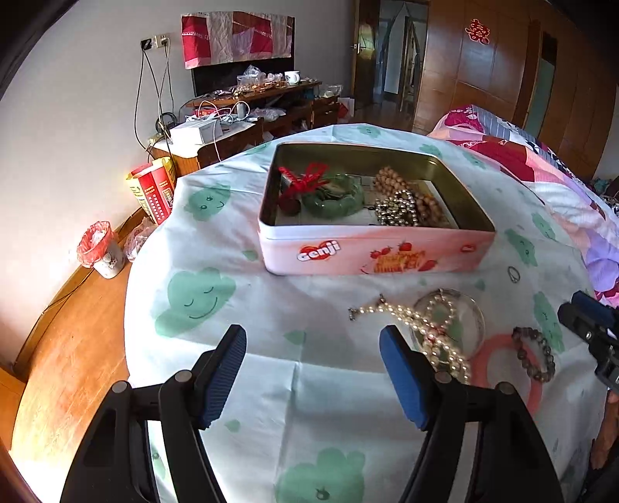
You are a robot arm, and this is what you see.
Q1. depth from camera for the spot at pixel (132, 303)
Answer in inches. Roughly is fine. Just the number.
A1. 6

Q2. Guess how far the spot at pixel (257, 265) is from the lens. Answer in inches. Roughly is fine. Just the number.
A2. 7

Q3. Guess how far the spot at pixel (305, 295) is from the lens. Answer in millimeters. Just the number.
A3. 171

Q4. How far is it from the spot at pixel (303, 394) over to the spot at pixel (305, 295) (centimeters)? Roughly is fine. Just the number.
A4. 7

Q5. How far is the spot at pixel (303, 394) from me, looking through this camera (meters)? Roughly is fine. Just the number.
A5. 0.12

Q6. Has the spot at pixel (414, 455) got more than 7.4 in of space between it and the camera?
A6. Nope.

